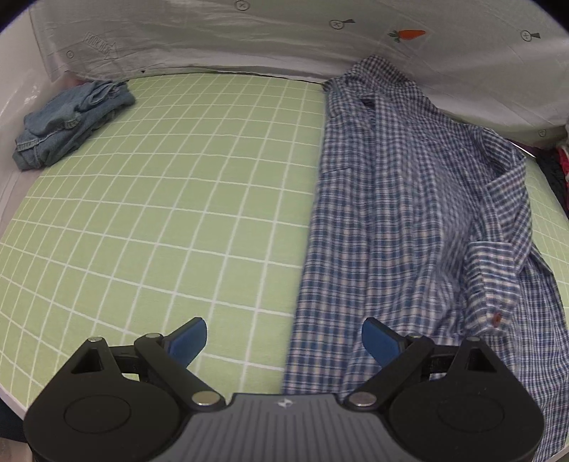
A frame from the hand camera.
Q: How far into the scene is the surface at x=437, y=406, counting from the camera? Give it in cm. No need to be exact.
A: 5
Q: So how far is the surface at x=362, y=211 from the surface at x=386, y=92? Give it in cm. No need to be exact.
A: 34
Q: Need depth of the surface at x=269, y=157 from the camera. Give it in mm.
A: 315
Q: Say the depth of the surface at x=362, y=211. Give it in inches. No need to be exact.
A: 10
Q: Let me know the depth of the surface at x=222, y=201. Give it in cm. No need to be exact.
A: 28
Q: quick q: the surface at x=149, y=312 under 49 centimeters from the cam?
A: yes
